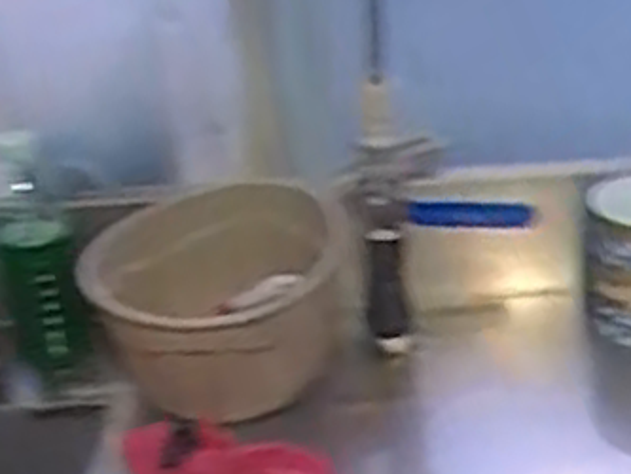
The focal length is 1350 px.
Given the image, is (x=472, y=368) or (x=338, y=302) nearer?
(x=338, y=302)

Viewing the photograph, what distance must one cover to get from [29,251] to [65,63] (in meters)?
0.20

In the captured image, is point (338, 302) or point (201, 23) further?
point (201, 23)

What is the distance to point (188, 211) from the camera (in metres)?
1.02

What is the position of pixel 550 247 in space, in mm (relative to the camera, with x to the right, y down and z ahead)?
(184, 8, 1052)

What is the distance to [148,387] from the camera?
0.96 m

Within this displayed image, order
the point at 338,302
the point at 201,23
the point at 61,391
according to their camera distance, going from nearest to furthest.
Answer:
the point at 338,302, the point at 61,391, the point at 201,23

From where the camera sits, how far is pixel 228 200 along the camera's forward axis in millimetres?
1015

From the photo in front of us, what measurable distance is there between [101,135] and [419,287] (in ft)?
1.16

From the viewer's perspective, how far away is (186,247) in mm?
1027

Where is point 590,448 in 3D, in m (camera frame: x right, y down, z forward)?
(0.218, 0.167, 1.063)

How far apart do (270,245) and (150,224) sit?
10.0 centimetres

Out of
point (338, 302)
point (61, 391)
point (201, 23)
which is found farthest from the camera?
point (201, 23)

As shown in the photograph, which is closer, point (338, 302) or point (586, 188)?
point (338, 302)

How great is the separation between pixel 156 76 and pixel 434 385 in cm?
37.3

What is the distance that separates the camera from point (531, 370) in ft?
3.51

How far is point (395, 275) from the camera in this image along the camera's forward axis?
1.03 meters

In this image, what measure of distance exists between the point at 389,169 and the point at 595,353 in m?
0.24

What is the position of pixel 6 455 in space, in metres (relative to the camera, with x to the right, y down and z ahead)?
(-0.233, 0.165, 1.015)

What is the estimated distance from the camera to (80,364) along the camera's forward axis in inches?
40.50

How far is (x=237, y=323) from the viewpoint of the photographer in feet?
2.93

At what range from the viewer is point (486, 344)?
1059 mm

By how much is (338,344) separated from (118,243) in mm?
200
